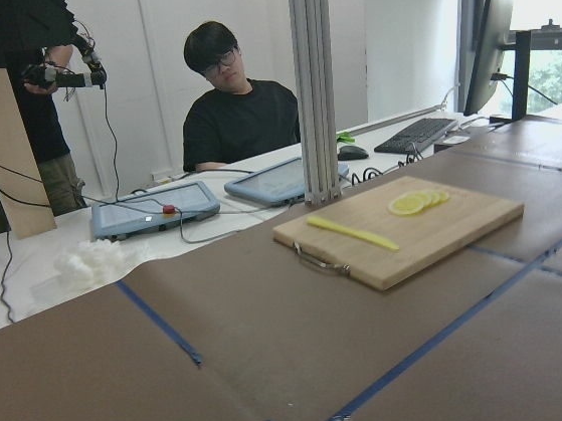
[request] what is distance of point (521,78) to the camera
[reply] Around 1.39 m
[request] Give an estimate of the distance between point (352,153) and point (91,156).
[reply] Around 1.59 m
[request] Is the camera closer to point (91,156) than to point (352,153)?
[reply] Nope
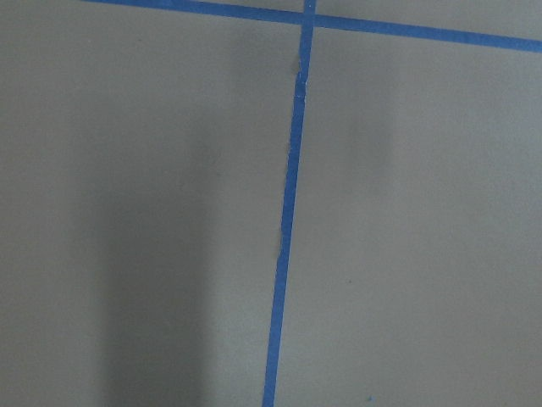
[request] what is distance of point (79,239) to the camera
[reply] Around 0.33 m
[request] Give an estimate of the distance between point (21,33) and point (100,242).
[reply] Around 0.19 m
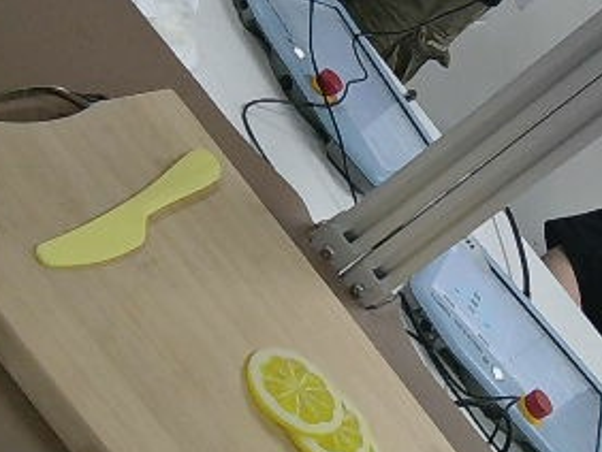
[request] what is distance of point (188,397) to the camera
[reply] Around 0.48 m
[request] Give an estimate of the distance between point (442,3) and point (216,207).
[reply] Around 1.12 m
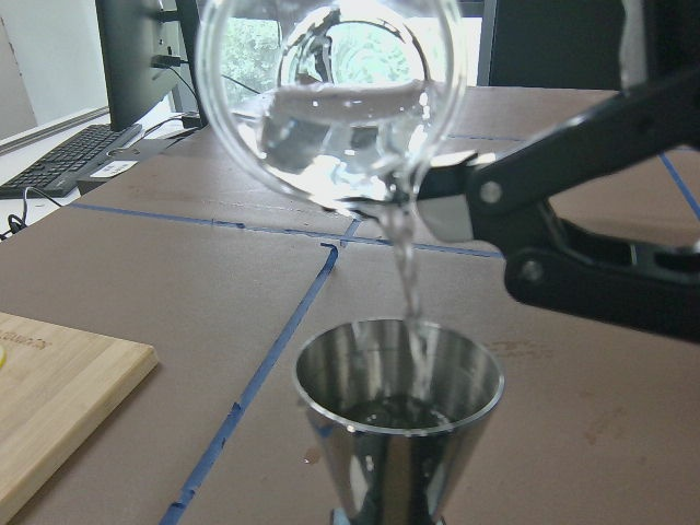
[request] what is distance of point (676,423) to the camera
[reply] Around 0.35 m
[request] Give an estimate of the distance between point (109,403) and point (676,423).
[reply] Around 0.40 m
